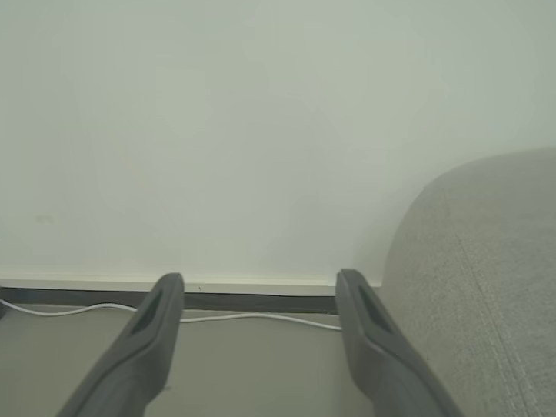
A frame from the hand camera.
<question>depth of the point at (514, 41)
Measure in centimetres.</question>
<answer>43.6 cm</answer>
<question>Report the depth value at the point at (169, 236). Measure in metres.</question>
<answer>0.643 m</answer>
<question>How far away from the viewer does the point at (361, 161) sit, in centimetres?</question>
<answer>53.2 cm</answer>
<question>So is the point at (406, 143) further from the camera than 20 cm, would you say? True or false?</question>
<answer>True</answer>
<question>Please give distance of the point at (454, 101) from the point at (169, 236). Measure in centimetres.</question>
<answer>46.5 cm</answer>
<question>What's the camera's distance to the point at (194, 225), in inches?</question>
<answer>24.5 in</answer>
